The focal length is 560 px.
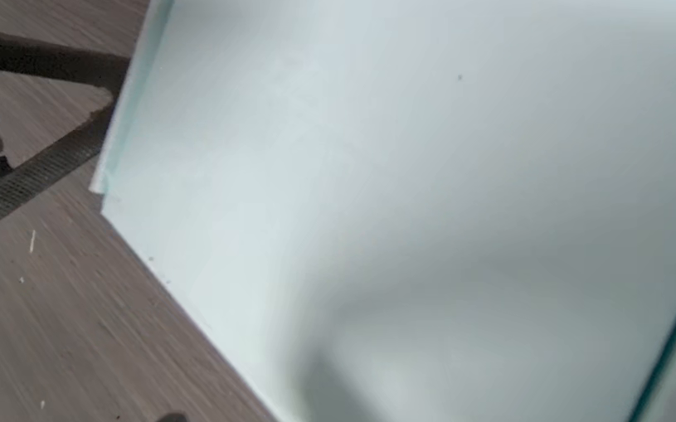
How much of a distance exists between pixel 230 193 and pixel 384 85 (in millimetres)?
47

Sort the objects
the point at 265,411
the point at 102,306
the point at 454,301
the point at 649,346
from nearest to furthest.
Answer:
1. the point at 649,346
2. the point at 454,301
3. the point at 265,411
4. the point at 102,306

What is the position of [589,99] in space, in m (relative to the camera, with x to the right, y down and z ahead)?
(0.037, -0.015, 0.075)

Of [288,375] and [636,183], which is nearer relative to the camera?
[636,183]

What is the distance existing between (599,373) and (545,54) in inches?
1.74

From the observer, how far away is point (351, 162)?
0.359 ft

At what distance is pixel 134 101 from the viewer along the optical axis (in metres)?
0.16

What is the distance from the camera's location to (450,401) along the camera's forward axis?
0.09 metres

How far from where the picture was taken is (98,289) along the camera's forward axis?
10.59 inches

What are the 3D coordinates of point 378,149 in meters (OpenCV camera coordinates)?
(0.008, -0.011, 0.105)

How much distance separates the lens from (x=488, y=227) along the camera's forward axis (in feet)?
0.29

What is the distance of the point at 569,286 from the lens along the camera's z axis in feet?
0.25

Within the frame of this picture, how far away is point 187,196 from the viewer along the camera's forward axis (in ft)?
0.48

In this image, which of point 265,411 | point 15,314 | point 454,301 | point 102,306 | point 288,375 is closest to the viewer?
point 454,301

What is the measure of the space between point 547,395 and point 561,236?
21mm

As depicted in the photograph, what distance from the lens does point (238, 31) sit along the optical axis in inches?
5.31

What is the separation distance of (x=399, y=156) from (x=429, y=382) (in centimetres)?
3.6

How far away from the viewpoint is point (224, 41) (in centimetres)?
13.8

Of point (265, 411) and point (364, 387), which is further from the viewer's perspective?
point (265, 411)

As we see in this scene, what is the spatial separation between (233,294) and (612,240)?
8.4 centimetres

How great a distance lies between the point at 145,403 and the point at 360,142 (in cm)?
16.8

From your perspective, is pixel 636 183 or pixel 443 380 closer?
pixel 636 183

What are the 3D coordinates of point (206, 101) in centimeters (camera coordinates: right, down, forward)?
(-2.9, -2.5, 14.2)
